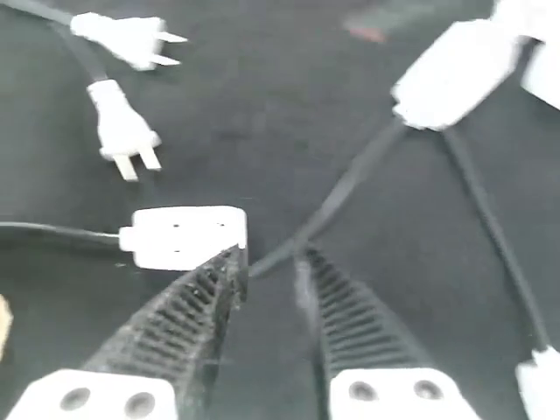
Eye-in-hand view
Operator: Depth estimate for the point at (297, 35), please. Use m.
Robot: 0.213 m
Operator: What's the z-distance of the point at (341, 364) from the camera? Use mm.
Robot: 84 mm
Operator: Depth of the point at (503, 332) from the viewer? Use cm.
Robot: 21.7 cm
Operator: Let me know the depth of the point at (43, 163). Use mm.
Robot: 200 mm
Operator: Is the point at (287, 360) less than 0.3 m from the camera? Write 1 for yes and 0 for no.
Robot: 1
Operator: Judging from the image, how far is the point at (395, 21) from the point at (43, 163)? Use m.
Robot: 0.199 m
